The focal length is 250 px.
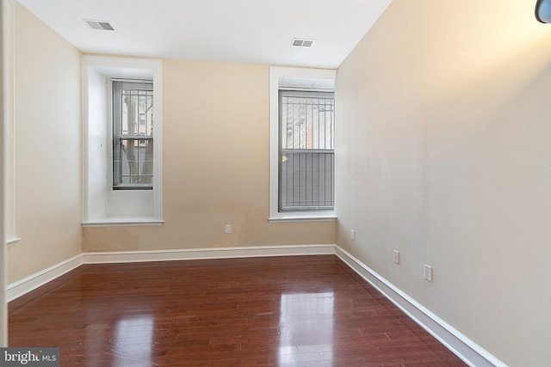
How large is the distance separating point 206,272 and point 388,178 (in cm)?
227

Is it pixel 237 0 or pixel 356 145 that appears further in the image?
pixel 356 145

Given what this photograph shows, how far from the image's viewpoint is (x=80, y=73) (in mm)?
3197

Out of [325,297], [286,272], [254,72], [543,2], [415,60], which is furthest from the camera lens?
[254,72]

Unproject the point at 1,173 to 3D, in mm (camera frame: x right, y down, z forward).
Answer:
(-555, -21, 512)

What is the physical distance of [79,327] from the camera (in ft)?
6.15

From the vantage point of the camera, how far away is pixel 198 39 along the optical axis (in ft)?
9.59

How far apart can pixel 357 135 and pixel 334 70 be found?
1.28 m

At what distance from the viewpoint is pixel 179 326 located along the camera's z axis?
1.90 m

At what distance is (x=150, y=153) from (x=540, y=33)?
4030mm

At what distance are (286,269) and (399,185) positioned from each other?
5.43 feet

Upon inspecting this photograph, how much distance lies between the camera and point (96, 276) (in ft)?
9.42

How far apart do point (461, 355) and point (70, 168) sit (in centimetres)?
408

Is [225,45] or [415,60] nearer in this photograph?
[415,60]

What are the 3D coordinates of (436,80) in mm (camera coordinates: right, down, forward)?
(1134, -730, 1786)

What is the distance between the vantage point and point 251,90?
354 cm

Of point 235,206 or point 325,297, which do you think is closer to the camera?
point 325,297

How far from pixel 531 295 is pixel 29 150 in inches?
154

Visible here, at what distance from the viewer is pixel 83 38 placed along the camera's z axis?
9.48 ft

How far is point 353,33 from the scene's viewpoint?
275cm

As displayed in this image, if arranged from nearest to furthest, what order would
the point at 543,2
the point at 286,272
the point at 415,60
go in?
the point at 543,2
the point at 415,60
the point at 286,272

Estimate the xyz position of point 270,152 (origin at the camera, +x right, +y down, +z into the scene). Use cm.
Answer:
(-7, -44, 359)

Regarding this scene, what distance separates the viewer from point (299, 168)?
4.01 metres
